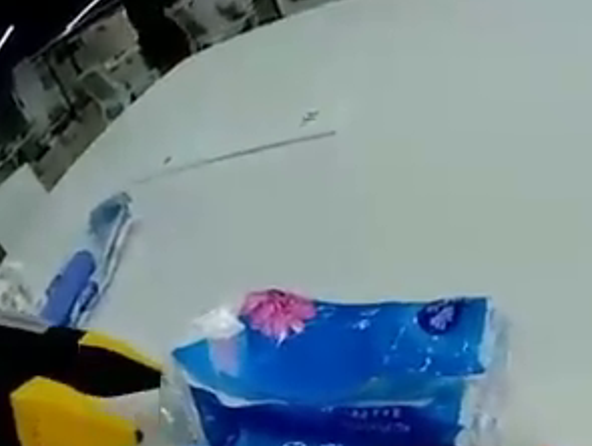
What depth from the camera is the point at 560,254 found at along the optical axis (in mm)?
162

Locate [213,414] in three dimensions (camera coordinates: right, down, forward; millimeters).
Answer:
(-41, 78, 167)

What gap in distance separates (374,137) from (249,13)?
2.827m

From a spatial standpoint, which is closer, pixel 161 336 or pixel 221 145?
pixel 161 336

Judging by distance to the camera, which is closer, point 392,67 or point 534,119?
point 534,119

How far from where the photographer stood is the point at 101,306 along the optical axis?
0.332 meters

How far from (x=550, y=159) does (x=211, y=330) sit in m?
0.205

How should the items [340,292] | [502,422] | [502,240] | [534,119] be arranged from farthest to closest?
[534,119] > [340,292] > [502,240] > [502,422]

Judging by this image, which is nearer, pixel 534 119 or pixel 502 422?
pixel 502 422

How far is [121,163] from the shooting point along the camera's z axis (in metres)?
0.617

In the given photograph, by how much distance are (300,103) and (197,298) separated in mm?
241

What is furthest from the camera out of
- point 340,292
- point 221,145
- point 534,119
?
point 221,145

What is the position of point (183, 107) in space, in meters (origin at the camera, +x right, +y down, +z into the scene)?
(-0.196, -0.186, 0.667)

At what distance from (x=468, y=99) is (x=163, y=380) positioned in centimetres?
27.7

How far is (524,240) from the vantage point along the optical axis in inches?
7.00

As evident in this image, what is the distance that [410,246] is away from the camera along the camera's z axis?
210 mm

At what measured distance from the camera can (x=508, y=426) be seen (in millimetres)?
122

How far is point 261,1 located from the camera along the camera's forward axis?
10.232 ft

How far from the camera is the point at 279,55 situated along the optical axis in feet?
2.080

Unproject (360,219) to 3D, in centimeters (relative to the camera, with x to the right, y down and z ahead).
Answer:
(3.7, -0.2, 24.4)

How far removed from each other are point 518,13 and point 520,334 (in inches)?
17.08

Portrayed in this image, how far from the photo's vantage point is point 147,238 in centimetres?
37.1

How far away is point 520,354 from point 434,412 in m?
0.058
